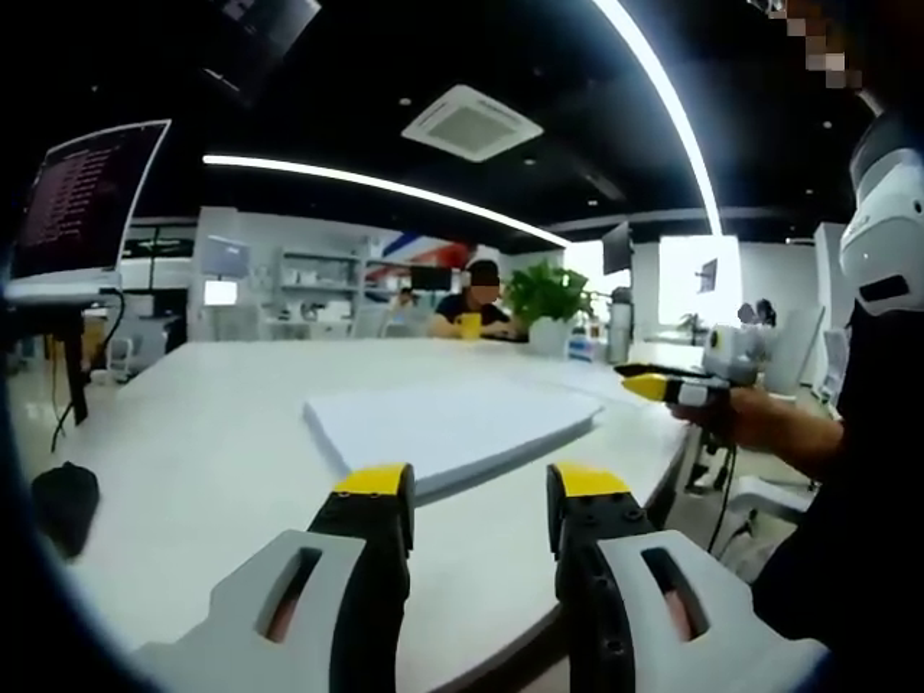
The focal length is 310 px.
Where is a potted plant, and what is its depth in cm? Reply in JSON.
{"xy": [546, 295], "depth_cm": 94.6}
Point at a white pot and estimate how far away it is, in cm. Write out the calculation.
Pixel: (550, 335)
Edges: (528, 334), (568, 340)
Apparent size = sqrt((568 - 528)**2 + (340 - 334)**2) = 40 px
Physical size ~ 13.7 cm
Depth = focal length * physical size / apparent size = 310 * 13.7 / 40 = 106.2 cm
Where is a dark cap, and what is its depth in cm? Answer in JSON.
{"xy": [482, 270], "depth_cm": 152.6}
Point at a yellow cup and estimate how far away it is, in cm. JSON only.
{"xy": [469, 321], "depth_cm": 139.1}
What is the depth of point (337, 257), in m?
4.929
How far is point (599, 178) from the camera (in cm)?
357.1
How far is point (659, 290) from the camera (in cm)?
499.7
